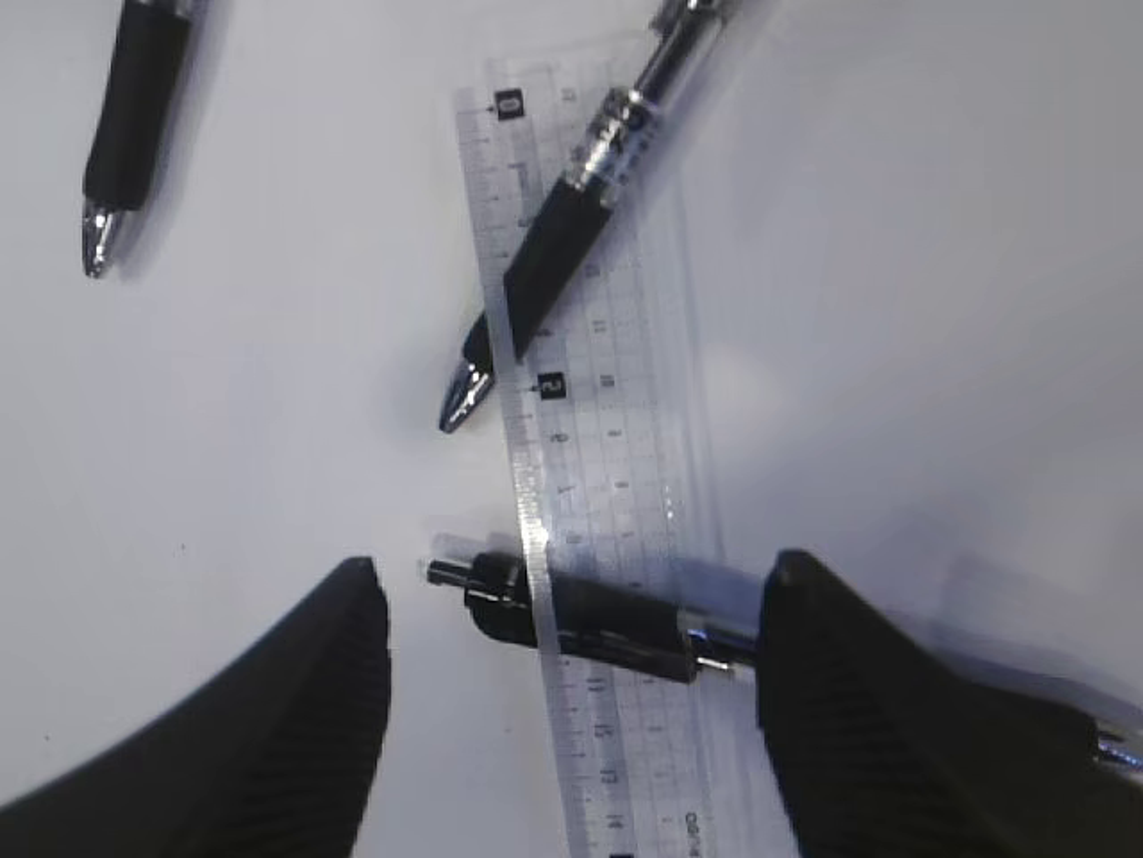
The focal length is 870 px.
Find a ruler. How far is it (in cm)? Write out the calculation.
Position in the image: (597, 429)
Edge pixels: (514, 473), (687, 446)
Size in pixels = sqrt((687 - 514)**2 + (473 - 446)**2) = 175 px
True size ~ 3.5 cm
Distance from the camera = focal length * true size / size in pixels = 870 * 3.5 / 175 = 17.4 cm
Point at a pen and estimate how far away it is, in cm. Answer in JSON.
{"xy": [152, 34], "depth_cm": 16.7}
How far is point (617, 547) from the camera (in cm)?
17.9
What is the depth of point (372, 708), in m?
0.108
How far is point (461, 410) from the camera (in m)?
0.174
